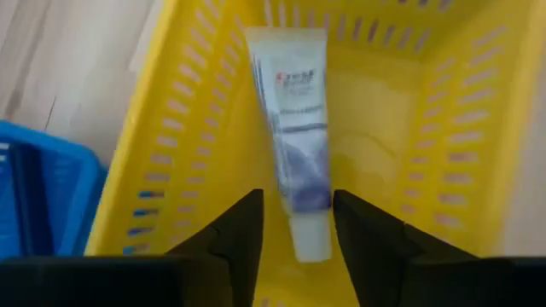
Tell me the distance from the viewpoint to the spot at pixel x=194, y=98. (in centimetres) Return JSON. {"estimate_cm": 11.0}
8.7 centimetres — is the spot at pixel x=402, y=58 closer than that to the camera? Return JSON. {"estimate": false}
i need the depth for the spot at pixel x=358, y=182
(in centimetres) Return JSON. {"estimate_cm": 12.8}
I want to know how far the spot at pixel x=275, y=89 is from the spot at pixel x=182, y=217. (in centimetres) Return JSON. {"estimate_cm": 6.8}
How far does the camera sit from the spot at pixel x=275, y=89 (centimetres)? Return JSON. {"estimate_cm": 10.6}
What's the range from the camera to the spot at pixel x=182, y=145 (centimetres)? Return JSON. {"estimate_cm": 11.0}
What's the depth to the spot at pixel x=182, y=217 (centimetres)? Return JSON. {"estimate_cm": 12.0}
